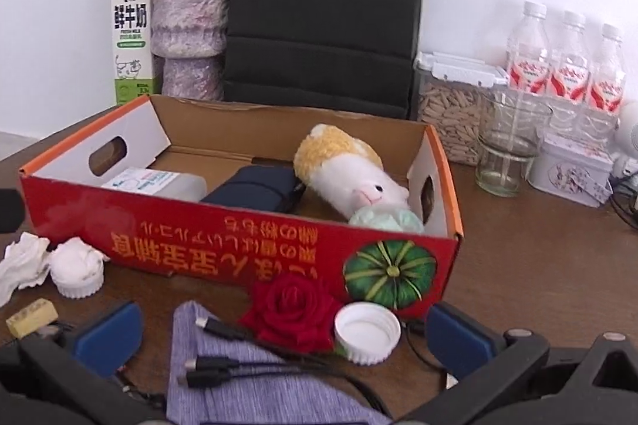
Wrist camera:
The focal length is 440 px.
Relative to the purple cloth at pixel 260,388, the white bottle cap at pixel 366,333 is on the right in the image.
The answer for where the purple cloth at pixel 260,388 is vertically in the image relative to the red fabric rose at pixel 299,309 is down.
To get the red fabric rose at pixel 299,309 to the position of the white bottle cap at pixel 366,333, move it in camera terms 42 mm right, 18 mm down and 9 mm forward.
